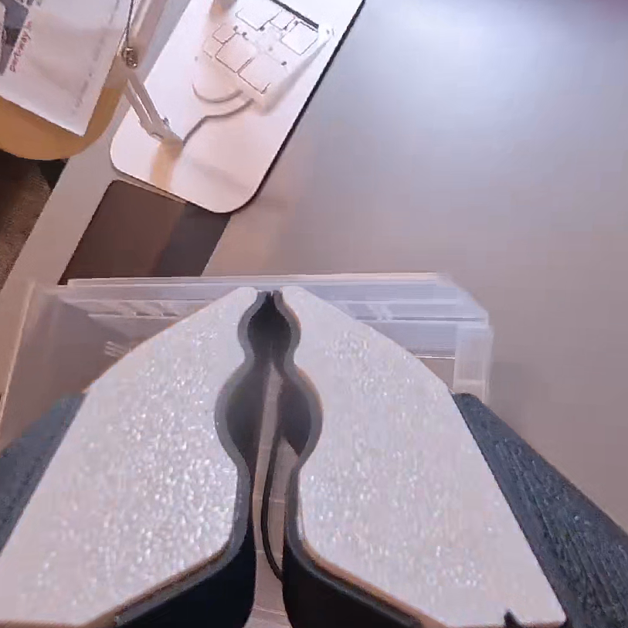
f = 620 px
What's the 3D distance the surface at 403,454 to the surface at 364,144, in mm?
About 411 mm.
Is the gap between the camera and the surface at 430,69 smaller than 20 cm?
nope
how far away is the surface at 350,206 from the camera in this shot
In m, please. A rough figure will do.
Depth: 0.46 m.
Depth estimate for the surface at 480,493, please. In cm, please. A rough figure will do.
8 cm, roughly.
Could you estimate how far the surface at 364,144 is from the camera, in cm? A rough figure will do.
About 47 cm.
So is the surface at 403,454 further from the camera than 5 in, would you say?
nope
